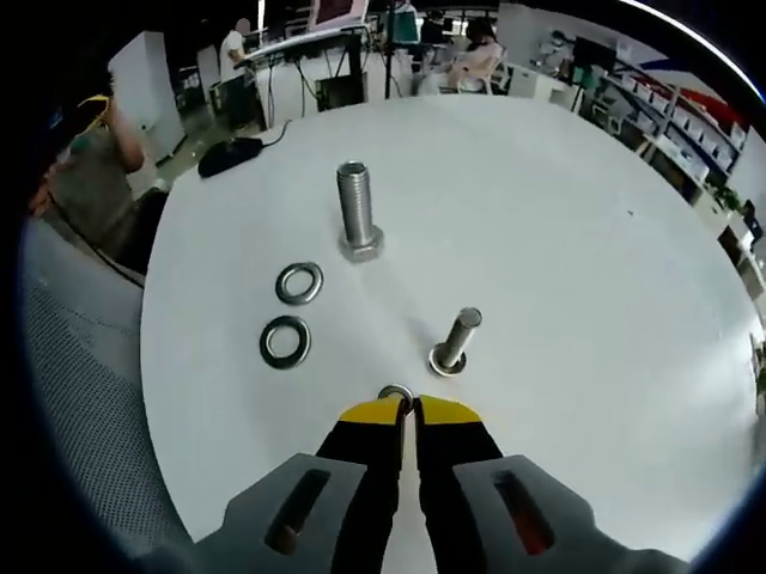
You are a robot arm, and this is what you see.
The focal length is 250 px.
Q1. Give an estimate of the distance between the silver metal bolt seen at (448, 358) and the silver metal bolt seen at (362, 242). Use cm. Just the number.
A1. 9.7

